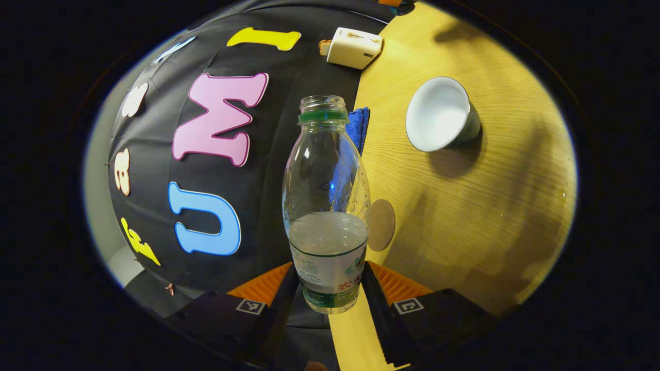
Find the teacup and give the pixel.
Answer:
(439, 114)

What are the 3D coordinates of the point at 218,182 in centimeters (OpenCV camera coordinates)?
(-35.0, -2.1, 43.6)

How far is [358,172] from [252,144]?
456 mm

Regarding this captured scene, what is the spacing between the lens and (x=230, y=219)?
47.2cm

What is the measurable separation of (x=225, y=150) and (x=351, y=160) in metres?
0.48

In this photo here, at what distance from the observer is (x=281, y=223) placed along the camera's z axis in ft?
1.81

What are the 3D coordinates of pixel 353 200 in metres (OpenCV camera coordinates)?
(0.014, 0.008, 0.095)

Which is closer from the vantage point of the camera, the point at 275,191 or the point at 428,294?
the point at 428,294

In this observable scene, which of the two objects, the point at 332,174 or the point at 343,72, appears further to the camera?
the point at 343,72

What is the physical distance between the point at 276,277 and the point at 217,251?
57.0cm

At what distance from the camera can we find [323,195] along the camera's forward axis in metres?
0.09

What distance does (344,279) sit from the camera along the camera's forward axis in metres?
0.10

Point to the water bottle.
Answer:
(327, 206)

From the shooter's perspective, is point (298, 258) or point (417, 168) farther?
point (417, 168)

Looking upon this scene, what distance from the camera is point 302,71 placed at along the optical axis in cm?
42.5

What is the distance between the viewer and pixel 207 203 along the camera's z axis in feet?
1.42

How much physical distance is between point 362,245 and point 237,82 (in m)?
0.59

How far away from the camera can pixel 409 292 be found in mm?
75

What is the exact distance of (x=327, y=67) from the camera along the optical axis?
1.467 ft
